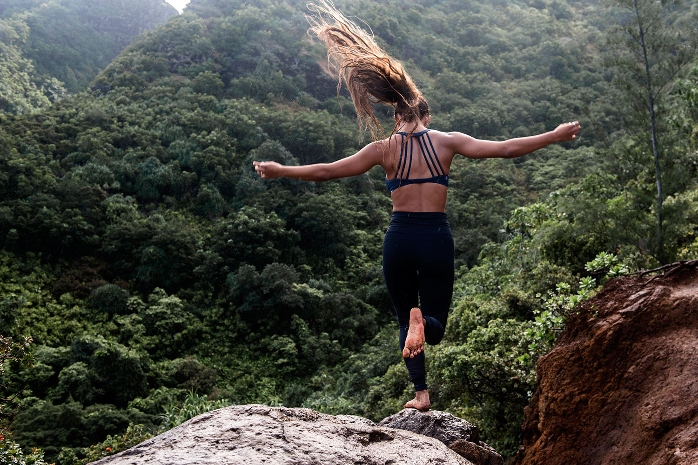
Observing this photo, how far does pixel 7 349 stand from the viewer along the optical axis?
4156 millimetres

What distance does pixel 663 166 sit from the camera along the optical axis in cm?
851

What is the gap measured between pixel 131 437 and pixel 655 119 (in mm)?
10834

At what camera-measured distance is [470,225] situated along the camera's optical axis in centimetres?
2195

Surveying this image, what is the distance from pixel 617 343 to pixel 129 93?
1091 inches

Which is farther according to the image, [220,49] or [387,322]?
[220,49]

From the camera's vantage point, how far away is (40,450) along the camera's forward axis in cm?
674

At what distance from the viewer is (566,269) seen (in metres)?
8.48

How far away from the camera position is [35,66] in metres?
31.4

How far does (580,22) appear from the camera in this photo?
42.0 m

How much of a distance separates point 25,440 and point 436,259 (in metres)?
11.0

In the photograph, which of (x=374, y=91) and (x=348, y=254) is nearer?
(x=374, y=91)

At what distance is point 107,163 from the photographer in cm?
2034

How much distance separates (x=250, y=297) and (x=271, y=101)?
1533 centimetres

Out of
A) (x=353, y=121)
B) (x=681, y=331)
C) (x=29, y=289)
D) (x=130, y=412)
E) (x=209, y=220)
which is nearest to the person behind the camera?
(x=681, y=331)

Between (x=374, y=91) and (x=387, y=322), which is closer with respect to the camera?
(x=374, y=91)

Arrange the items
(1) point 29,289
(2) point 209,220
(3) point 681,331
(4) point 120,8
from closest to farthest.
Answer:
1. (3) point 681,331
2. (1) point 29,289
3. (2) point 209,220
4. (4) point 120,8

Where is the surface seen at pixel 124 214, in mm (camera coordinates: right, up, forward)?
(-8538, 699, 19016)

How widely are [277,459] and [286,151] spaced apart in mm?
21516

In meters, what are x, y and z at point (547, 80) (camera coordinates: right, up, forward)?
(13.00, 9.95, 32.75)

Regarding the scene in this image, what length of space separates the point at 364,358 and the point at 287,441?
13.1 m

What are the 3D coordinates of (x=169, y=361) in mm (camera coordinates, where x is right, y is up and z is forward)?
(-5451, -3910, 15195)

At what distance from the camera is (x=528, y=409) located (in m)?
3.94
